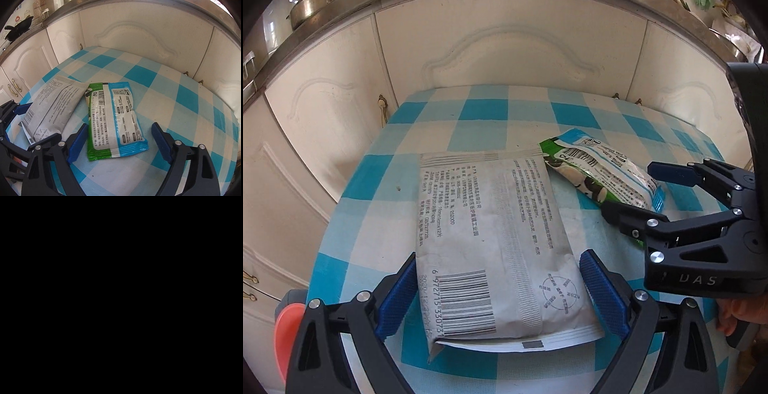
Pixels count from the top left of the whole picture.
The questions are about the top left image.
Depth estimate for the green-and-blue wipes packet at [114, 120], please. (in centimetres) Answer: 11.1 centimetres
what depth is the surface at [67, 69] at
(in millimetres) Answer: 205 millimetres
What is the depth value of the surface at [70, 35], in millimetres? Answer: 305 millimetres
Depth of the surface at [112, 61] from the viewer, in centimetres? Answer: 22.0 centimetres
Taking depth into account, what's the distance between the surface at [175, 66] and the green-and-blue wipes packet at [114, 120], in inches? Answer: 8.3 inches
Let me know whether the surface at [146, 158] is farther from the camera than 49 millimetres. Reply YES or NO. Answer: YES
